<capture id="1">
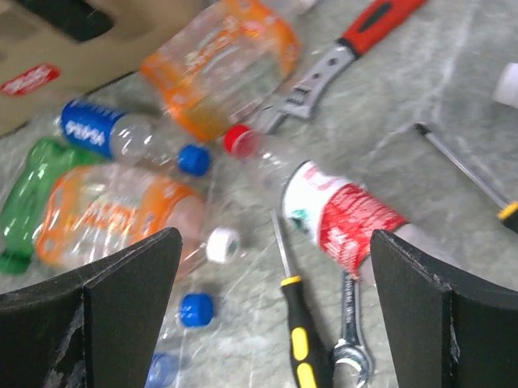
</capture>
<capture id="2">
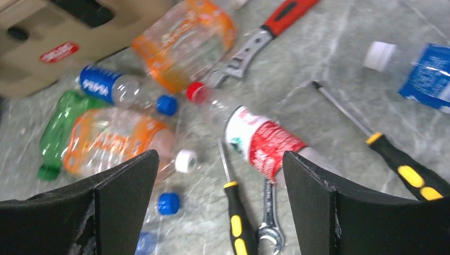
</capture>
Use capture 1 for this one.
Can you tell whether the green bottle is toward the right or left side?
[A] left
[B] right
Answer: A
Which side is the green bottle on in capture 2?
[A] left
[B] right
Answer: A
